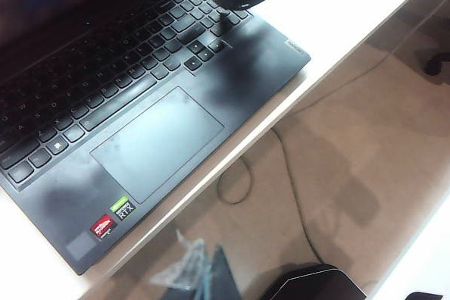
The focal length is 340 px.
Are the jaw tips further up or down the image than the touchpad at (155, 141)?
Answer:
Down
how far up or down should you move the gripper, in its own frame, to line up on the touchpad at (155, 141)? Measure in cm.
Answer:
Down by 11.9 cm
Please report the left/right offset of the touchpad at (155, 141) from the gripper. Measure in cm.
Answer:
Left by 8.4 cm
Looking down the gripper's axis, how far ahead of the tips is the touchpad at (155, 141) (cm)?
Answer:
Approx. 24.3 cm
